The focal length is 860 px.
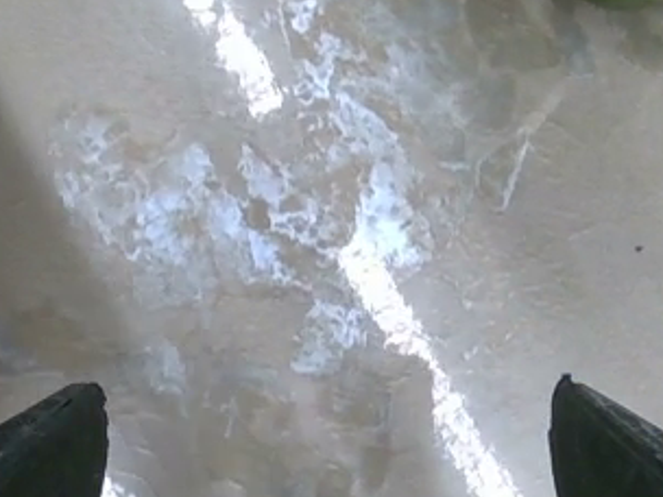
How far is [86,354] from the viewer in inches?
8.56

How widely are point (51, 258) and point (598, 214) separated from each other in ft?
0.470

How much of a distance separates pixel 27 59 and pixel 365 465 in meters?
0.136

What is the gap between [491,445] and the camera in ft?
0.724

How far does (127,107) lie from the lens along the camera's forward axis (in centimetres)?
22.5

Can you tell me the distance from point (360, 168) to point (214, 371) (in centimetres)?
6.5

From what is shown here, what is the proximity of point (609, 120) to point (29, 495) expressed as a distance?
0.590 ft

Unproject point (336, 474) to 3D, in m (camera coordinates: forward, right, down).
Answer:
(0.218, 0.001, 0.058)

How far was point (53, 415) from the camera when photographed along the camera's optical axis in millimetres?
126

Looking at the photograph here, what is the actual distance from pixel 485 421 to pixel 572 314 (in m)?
0.036

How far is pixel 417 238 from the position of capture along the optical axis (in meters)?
0.225

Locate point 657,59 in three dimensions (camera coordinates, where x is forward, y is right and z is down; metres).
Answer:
(0.234, 0.088, -0.051)

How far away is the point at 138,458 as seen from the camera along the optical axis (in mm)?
215

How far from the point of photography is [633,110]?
23.2 cm

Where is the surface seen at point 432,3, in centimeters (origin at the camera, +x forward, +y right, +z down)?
(23.2, 2.7, -6.5)

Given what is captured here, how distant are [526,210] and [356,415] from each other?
7.0cm

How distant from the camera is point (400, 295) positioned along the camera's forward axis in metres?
0.223

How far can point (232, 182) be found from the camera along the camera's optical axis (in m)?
0.224
